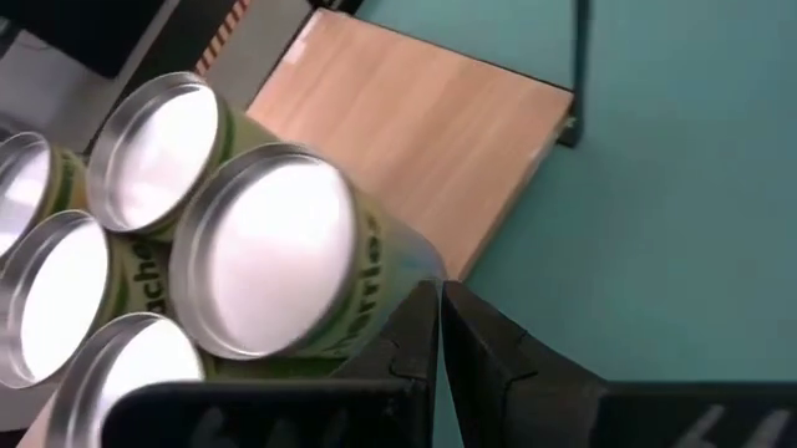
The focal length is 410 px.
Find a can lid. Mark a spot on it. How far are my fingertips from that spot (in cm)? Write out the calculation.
Where the fingertips would meet: at (439, 298), depth ≈ 11.0 cm
Can lid: at (54, 279), depth ≈ 17.2 cm
Ahead = object depth - fingertip depth = 17.2 - 11.0 = 6.2 cm
Right of the fingertips ≈ -16.0 cm
Down from the fingertips ≈ 0.3 cm
Total distance = √(ahead² + right² + down²) = √(6.2² + (-16.0)² + 0.3²) = 17.2 cm
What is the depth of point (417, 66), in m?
0.251
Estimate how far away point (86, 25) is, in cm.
177.2
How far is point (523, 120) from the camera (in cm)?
21.5
